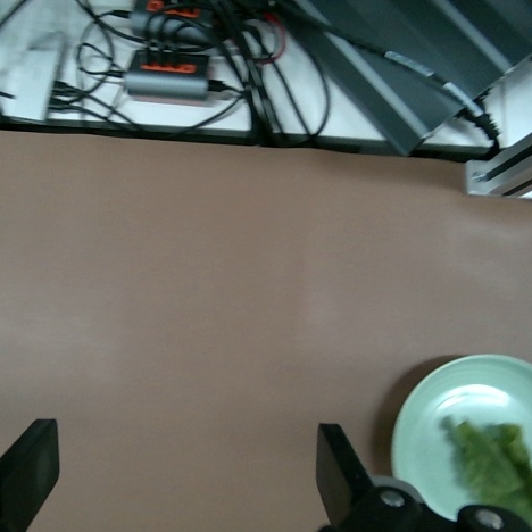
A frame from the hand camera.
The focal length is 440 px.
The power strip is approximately 0.04m in width.
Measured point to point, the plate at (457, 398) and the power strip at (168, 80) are 0.45m apart.
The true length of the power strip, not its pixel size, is 0.09m.
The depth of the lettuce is 0.42m.
